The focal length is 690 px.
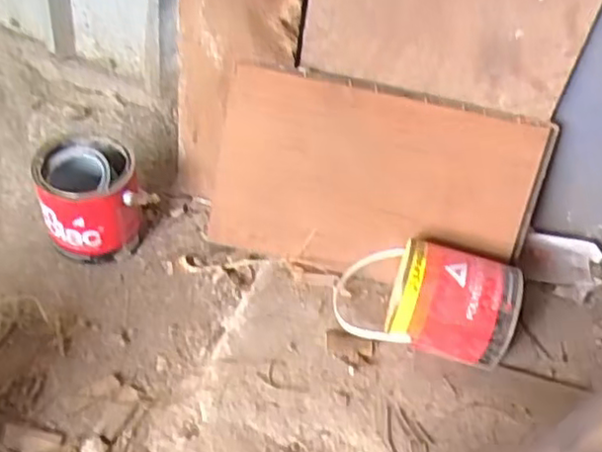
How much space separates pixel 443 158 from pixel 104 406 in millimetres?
598

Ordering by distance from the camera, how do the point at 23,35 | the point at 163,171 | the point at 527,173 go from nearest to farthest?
1. the point at 527,173
2. the point at 163,171
3. the point at 23,35

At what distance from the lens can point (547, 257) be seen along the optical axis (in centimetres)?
116.1

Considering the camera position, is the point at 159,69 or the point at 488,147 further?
the point at 159,69

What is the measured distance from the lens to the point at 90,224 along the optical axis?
1018 mm

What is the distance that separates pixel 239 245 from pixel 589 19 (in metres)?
0.59

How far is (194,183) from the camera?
3.862 feet

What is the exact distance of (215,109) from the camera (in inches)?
42.31

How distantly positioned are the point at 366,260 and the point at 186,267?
0.29 meters

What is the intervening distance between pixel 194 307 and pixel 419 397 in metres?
0.37

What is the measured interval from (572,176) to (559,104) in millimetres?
159

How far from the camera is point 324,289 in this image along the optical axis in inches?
42.28

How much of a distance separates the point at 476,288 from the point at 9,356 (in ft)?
2.15

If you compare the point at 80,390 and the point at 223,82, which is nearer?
the point at 80,390

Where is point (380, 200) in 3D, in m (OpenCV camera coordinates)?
(0.120, -0.039, 1.054)

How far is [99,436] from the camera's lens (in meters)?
0.90

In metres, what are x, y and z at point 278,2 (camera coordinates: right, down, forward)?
(-0.032, -0.315, 0.978)

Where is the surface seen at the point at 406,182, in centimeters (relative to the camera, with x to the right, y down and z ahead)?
(15.9, -6.5, 104.5)

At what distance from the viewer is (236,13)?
3.228 feet

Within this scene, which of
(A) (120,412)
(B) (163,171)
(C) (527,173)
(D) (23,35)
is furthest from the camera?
(D) (23,35)

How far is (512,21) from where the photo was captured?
35.87 inches

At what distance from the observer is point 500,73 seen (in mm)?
981

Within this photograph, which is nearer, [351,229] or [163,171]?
[351,229]
